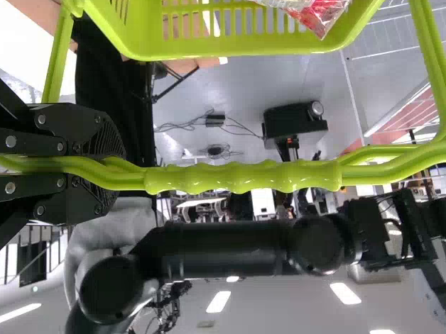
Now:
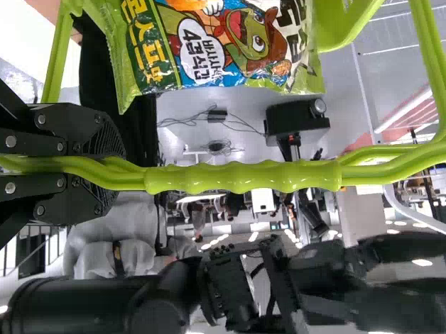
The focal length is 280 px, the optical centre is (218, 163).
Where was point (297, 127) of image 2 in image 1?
[295, 130]
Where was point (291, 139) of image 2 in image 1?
[289, 142]
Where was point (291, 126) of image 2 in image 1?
[289, 129]
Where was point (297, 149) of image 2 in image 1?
[296, 152]
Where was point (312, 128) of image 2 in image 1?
[310, 131]
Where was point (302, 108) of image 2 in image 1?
[300, 111]
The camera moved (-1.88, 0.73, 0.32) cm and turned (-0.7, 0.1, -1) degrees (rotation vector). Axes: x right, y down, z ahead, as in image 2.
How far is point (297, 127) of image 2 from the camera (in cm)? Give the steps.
In image 1: (295, 130)
Lens distortion: small
With the camera's turn undone = (295, 130) rotated by (0.7, -0.1, 1) degrees = (295, 128)
Shift in x = 295 - 297 = -2 px, too small to triangulate
Depth ≈ 267.0 cm
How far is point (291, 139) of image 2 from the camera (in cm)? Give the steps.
In image 1: (289, 142)
Lens distortion: small
With the camera's turn undone = (289, 142) rotated by (0.7, -0.1, 1) degrees = (289, 140)
Shift in x = 289 - 291 = -2 px, too small to triangulate
Depth ≈ 282.9 cm
